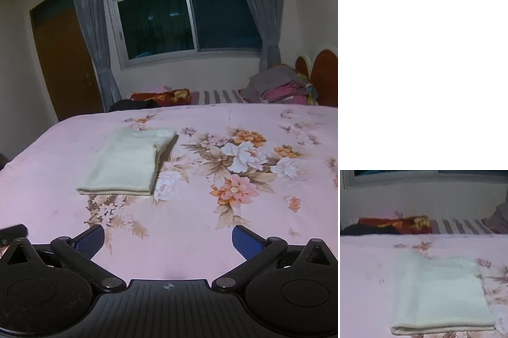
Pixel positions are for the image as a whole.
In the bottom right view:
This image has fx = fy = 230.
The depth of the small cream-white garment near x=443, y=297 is 432 mm.
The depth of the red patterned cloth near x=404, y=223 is 1773 mm.
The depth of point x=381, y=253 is 712 mm.
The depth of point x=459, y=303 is 419 mm.
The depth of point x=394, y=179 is 2201 mm.
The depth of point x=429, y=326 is 373 mm.
